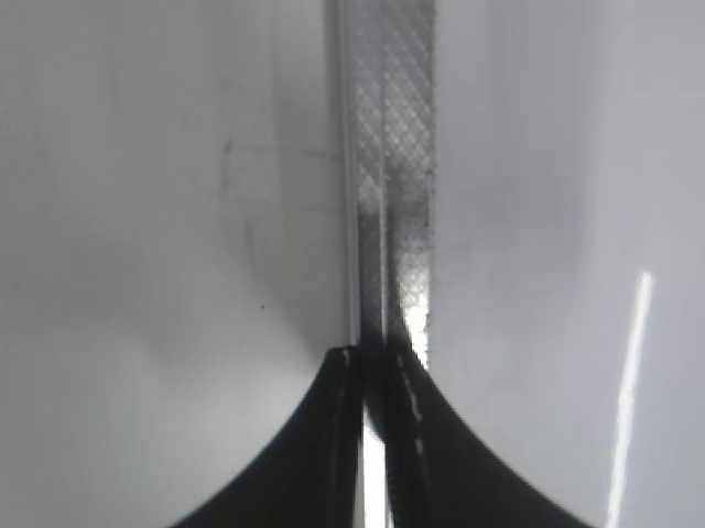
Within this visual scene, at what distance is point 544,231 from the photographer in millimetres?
122

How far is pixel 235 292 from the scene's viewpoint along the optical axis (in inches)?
4.63

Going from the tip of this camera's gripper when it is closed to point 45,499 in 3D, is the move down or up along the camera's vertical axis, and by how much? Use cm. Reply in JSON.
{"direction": "down", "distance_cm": 2.3}

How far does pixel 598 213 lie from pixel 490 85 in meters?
0.039

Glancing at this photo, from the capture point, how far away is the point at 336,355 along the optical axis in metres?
0.117

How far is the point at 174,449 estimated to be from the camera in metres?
0.127

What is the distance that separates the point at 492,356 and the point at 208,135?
0.082m

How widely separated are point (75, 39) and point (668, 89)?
0.119 m

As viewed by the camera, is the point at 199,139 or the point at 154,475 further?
the point at 154,475

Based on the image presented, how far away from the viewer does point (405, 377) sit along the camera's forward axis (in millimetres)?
104

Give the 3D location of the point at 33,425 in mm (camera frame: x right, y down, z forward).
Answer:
(-70, 39, 120)

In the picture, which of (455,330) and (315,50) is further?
(455,330)

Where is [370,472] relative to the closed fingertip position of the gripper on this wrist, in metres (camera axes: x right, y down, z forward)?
(0.001, 0.017, 0.006)

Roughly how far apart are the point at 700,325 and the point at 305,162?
0.106 m

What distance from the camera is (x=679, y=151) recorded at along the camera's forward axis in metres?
0.121

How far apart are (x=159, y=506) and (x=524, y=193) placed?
112 mm

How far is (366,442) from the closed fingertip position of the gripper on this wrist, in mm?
10

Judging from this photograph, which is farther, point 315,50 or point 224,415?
point 224,415

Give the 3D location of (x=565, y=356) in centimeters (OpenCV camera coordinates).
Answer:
(5.2, 2.7, 13.3)

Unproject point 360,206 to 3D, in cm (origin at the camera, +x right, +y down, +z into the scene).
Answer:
(0.2, -0.8, 10.9)

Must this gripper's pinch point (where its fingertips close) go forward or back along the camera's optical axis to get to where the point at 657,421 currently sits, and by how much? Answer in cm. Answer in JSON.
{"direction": "forward", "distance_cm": 2.4}

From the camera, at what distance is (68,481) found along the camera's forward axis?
125mm

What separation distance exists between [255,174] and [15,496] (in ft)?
0.305

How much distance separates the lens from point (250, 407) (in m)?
0.126

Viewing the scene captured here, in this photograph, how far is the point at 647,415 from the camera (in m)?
0.142
